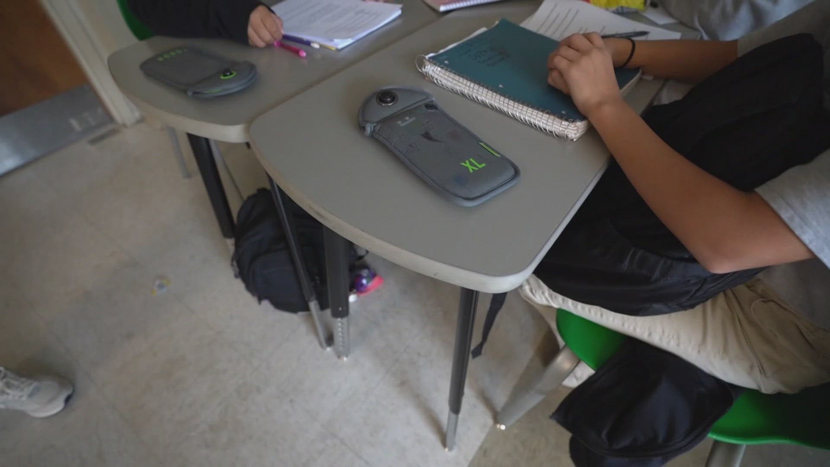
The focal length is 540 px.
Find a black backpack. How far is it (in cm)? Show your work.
Location: (276, 254)
Opposite edges: (252, 194), (304, 311)
Span in the image = √((304 − 252)² + (311 − 194)²) = 128 px
Physical span ≈ 29.0 cm
Distance = focal length × physical span / span in the image = 540 × 29.0 / 128 = 122.3 cm
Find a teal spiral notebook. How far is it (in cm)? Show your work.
Location: (512, 77)
Opposite edges: (431, 54), (625, 89)
Span in the image = √((625 − 431)² + (89 − 54)²) = 197 px
Physical span ≈ 28.7 cm
Distance = focal length × physical span / span in the image = 540 × 28.7 / 197 = 78.7 cm
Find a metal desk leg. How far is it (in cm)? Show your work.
Location: (298, 260)
Opposite edges: (269, 175), (324, 348)
Span in the image = √((324 − 269)² + (348 − 175)²) = 182 px
Physical span ≈ 36.0 cm
Distance = focal length × physical span / span in the image = 540 × 36.0 / 182 = 106.8 cm
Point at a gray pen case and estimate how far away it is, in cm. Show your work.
Location: (436, 145)
Opposite edges: (367, 97), (503, 190)
Span in the image = √((503 − 367)² + (190 − 97)²) = 165 px
Physical span ≈ 20.5 cm
Distance = focal length × physical span / span in the image = 540 × 20.5 / 165 = 67.1 cm
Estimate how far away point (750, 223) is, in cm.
58.3
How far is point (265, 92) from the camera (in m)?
0.802
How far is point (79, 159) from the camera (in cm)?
176.8
